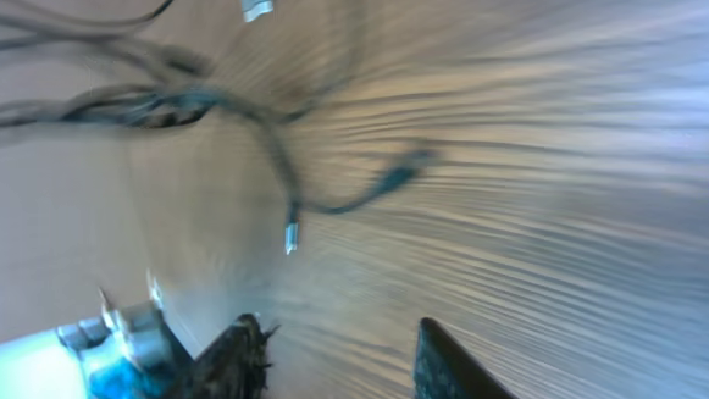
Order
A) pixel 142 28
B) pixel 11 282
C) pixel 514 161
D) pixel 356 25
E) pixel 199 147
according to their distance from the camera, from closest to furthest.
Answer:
1. pixel 514 161
2. pixel 356 25
3. pixel 199 147
4. pixel 142 28
5. pixel 11 282

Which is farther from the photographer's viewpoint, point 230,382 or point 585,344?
point 585,344

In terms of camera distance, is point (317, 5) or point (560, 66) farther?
point (317, 5)

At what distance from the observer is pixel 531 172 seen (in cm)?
15.9

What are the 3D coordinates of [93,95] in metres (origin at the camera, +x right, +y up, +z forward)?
(-0.561, 0.223, 0.827)

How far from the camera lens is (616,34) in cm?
12.7

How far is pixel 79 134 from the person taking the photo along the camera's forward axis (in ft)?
2.674

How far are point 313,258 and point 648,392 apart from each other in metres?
0.216

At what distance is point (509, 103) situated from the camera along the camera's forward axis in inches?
6.30

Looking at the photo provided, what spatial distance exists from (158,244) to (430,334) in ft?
2.703

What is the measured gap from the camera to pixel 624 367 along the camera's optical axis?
14.8 centimetres

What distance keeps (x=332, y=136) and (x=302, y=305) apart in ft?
0.525

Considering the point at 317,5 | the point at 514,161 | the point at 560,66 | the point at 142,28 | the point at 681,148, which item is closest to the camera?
the point at 681,148

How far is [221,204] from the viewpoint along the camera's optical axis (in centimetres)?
44.8

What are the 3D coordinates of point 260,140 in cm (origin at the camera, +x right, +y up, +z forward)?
(-8.1, 5.0, 33.8)

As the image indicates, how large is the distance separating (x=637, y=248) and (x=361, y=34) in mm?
163

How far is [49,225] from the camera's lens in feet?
2.586

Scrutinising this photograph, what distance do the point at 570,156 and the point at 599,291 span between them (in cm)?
5.1

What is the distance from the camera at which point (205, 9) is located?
14.75 inches

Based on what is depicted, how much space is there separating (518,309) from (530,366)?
2.7 centimetres

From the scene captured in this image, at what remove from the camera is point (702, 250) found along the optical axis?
4.82 inches

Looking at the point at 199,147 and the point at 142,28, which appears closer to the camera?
the point at 199,147

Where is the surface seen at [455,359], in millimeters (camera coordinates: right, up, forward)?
(18, -28, 71)
